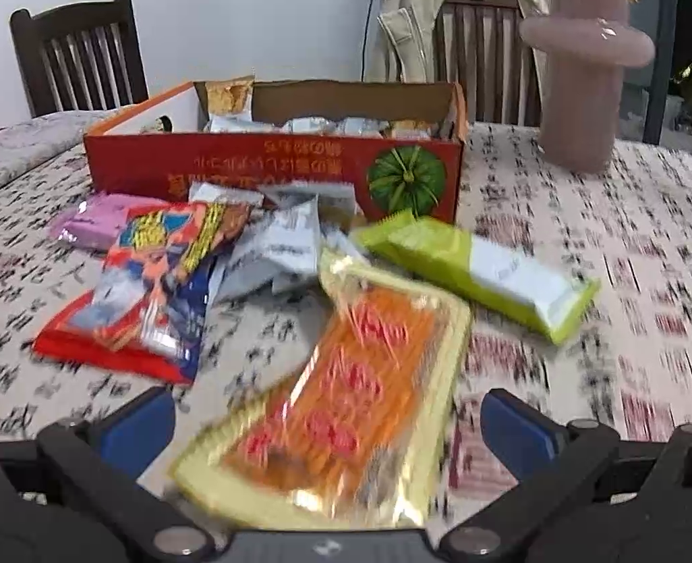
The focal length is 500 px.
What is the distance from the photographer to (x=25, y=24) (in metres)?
0.772

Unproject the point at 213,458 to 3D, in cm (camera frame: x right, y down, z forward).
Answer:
(-4.9, 6.7, 17.6)

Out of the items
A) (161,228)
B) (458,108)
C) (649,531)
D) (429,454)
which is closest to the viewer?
(649,531)

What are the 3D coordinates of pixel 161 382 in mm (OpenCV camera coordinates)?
(-92, 51, 237)

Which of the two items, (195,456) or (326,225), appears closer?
(195,456)

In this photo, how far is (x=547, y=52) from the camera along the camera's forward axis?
43.8 cm

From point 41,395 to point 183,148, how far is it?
8.73 inches

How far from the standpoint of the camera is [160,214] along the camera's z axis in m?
0.315

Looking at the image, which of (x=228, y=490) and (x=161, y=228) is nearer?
(x=228, y=490)

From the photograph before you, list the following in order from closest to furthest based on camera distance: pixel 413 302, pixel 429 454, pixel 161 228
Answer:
1. pixel 429 454
2. pixel 413 302
3. pixel 161 228

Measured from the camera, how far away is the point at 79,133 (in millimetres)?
601

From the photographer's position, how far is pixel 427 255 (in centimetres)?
29.4

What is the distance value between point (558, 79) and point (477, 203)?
184mm

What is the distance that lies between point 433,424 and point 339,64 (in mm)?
1805

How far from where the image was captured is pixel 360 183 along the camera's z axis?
1.180 feet

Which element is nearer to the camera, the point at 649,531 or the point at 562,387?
the point at 649,531

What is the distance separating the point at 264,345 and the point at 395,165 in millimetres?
164

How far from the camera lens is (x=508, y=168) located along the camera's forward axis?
0.476 m

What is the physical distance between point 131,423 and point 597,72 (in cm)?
49.5

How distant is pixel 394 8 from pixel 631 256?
1.018 metres

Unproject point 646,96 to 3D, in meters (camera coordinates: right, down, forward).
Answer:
(1.265, -0.765, 1.726)

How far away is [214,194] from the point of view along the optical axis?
35.4 cm

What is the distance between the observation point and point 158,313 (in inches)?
9.54
